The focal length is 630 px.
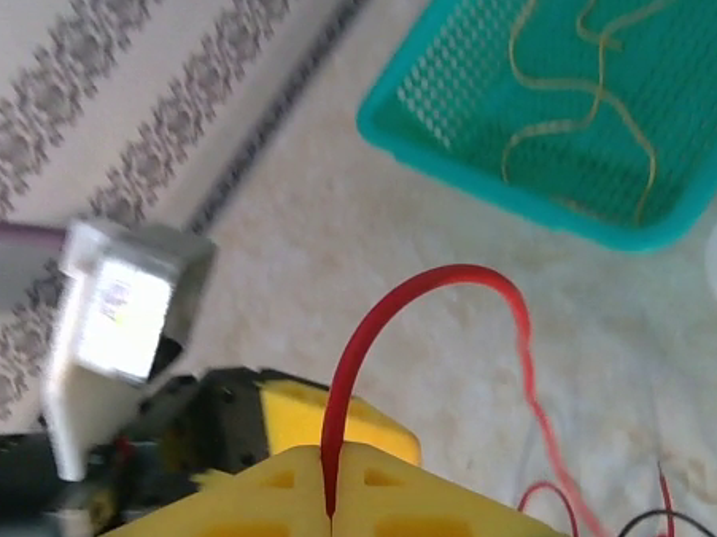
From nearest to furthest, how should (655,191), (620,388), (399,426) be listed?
(399,426) < (620,388) < (655,191)

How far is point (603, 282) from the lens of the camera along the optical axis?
1.520ft

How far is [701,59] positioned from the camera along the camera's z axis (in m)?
0.483

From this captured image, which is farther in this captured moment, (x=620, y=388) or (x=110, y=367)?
(x=620, y=388)

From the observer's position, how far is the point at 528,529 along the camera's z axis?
0.069 metres

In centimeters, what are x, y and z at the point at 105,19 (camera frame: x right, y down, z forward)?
(-24.7, -24.4, 58.7)

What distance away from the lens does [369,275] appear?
567mm

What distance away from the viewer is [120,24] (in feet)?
1.965

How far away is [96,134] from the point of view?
630 millimetres

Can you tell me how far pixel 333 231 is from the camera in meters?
0.608

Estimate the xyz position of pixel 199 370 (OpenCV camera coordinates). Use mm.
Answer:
(-160, 103, 626)

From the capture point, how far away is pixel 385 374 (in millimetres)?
521

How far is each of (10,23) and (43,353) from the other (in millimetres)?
361

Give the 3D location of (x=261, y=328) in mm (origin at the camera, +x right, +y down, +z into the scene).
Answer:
(-95, 58, 606)

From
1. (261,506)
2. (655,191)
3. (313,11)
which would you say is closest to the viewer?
(261,506)

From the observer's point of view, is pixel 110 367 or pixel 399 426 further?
pixel 399 426

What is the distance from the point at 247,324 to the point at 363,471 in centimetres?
54.6

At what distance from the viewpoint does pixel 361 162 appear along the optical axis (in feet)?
2.045

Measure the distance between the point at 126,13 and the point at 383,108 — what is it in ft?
0.978

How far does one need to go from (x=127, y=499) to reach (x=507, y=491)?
1.049ft

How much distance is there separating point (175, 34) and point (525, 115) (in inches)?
14.62

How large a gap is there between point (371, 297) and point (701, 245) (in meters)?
0.256
